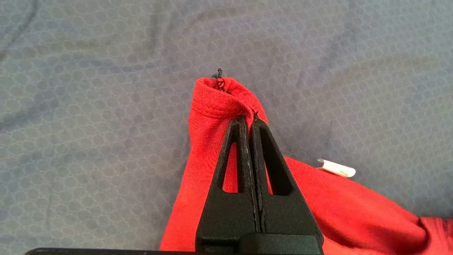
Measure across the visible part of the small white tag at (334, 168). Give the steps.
True span: about 2.7 cm
Endpoints: (321, 164), (355, 174)
Apparent span = sqrt((355 - 321)^2 + (174 - 164)^2) = 35 px
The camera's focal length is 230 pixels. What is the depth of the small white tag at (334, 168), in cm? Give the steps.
Distance from the camera = focal length * true span / apparent span = 230 * 2.7 / 35 = 17.7 cm
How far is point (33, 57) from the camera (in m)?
0.16
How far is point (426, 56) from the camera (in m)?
0.20
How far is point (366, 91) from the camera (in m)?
0.19
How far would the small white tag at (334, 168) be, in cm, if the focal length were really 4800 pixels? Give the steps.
Distance from the camera = focal length * true span / apparent span = 4800 * 2.7 / 35 = 370.3 cm
